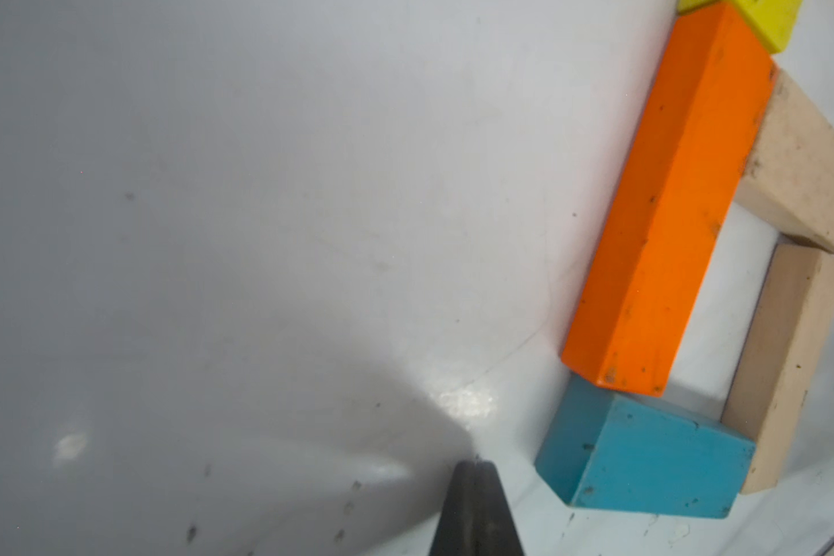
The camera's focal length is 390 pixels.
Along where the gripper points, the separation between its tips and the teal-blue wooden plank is 0.9 cm.
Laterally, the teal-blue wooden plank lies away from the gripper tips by 4.6 cm right.
